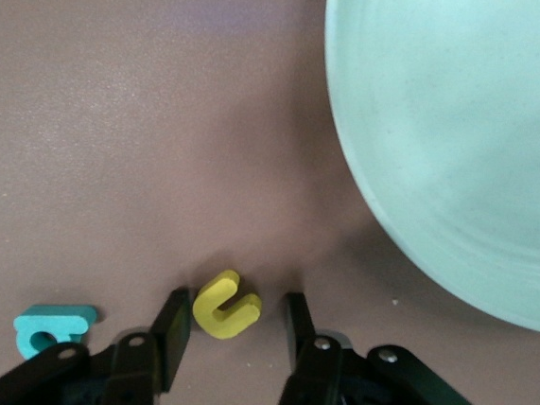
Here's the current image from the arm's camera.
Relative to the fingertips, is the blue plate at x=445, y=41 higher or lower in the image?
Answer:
higher
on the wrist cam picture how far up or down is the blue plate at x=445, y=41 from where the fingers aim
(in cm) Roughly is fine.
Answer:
11 up
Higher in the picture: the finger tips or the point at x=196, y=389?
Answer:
the finger tips
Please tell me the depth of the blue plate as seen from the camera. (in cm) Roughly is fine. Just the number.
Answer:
13
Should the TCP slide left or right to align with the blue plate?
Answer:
right
